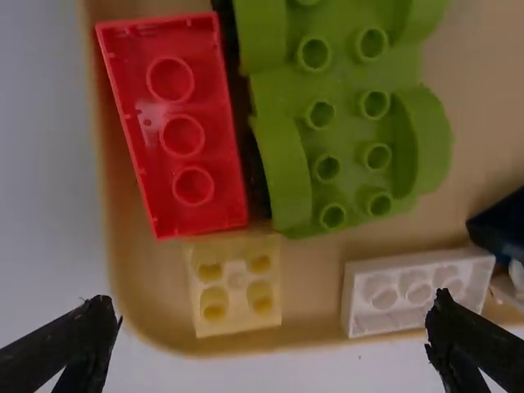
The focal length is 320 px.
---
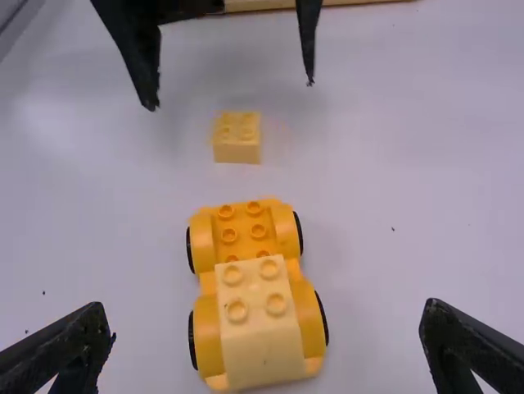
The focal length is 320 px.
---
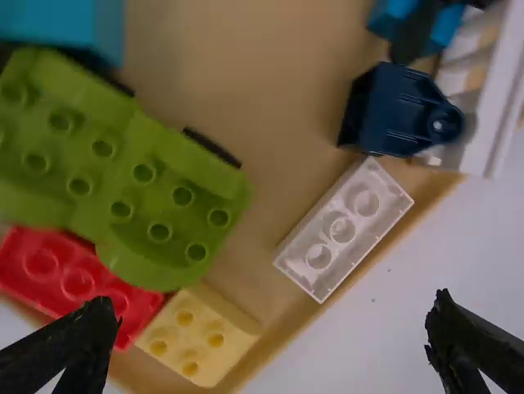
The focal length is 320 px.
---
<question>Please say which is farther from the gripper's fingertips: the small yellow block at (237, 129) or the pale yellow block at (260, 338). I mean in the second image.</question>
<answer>The small yellow block.</answer>
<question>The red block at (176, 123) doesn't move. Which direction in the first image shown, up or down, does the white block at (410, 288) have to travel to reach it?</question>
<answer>Up.</answer>
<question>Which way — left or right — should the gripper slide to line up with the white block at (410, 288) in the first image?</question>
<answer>Right.</answer>
